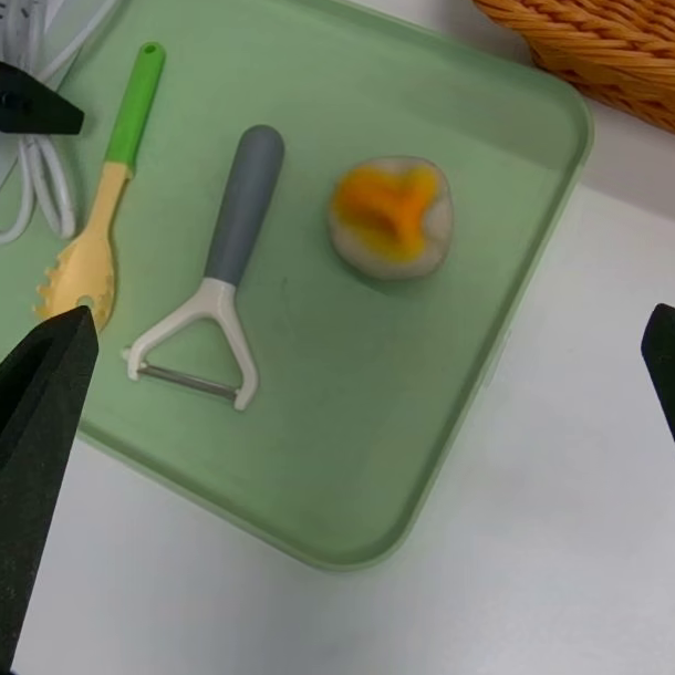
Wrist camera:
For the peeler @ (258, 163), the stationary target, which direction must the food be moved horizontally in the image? left
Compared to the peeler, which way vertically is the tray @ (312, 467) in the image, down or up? down
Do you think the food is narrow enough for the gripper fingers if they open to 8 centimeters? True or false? True.
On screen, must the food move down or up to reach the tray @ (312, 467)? down
